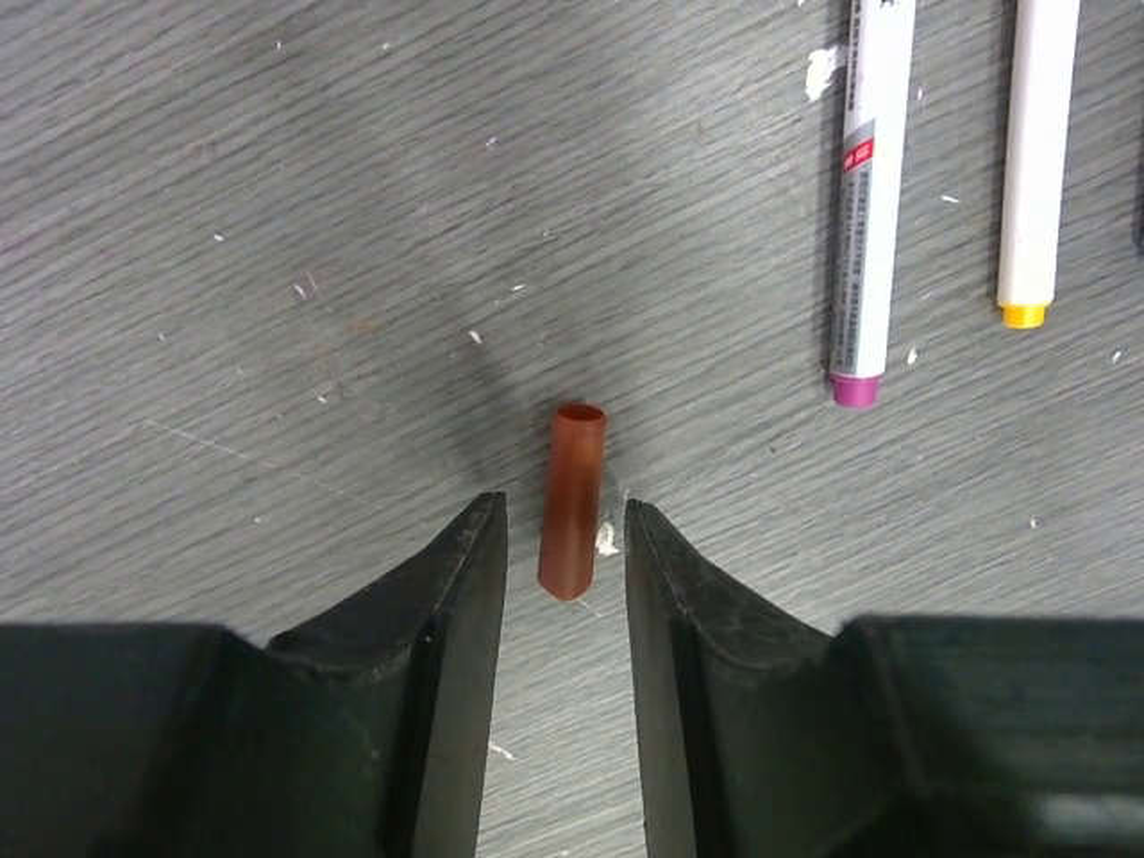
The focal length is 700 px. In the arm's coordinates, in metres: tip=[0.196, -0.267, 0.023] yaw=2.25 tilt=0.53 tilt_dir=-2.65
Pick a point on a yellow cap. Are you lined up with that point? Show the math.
Yellow cap: pixel (1023, 317)
Spot straight below the gripper: (562, 511)
Error right in the image ~ 0.095 m
Error up in the image ~ 0.041 m
Image right, in the arm's axes = (cos(yaw), sin(yaw)) = (cos(2.25), sin(2.25)) = (-0.628, 0.778)
Image up, in the arm's axes = (-sin(yaw), cos(yaw)) = (-0.778, -0.628)
Move = error right * image right + error up * image up = 0.095 * (-0.628, 0.778) + 0.041 * (-0.778, -0.628) = (-0.092, 0.048) m
New position = tip + move = (0.196, -0.267) + (-0.092, 0.048) = (0.104, -0.219) m
Length of the move = sqrt((-0.092)**2 + 0.048**2) = 0.104 m
Lined up (within 0.02 m)? 0.104 >= 0.02, so no
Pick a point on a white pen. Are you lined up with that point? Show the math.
White pen: pixel (1039, 97)
Spot straight below the gripper: (562, 511)
Error right in the image ~ 0.087 m
Error up in the image ~ 0.083 m
Image right, in the arm's axes = (cos(yaw), sin(yaw)) = (cos(2.25), sin(2.25)) = (-0.628, 0.778)
Image up, in the arm's axes = (-sin(yaw), cos(yaw)) = (-0.778, -0.628)
Move = error right * image right + error up * image up = 0.087 * (-0.628, 0.778) + 0.083 * (-0.778, -0.628) = (-0.119, 0.016) m
New position = tip + move = (0.196, -0.267) + (-0.119, 0.016) = (0.077, -0.251) m
Length of the move = sqrt((-0.119)**2 + 0.016**2) = 0.120 m
Lined up (within 0.02 m)? 0.120 >= 0.02, so no
